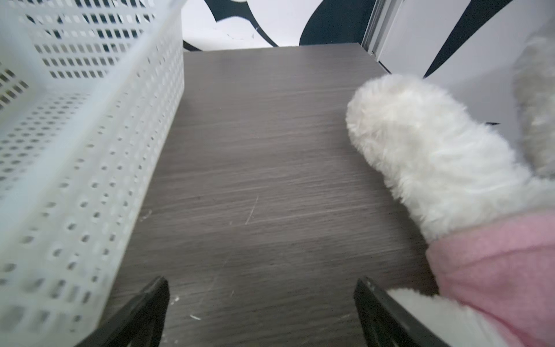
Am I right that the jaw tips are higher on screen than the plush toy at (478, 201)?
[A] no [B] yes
[A] no
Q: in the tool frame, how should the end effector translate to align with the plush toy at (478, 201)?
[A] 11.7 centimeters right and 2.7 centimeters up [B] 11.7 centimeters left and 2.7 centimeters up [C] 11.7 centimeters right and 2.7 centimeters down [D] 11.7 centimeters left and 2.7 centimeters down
[A] 11.7 centimeters right and 2.7 centimeters up
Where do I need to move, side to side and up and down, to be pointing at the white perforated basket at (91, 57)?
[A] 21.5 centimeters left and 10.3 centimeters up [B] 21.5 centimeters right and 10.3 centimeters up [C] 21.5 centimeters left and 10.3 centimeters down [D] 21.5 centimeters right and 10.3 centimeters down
[A] 21.5 centimeters left and 10.3 centimeters up
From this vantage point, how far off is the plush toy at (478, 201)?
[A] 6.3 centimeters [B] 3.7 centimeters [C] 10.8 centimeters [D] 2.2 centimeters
[C] 10.8 centimeters
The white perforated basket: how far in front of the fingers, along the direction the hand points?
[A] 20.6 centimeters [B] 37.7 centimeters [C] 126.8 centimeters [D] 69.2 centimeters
[A] 20.6 centimeters
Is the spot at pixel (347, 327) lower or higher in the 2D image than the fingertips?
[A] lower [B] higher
[A] lower
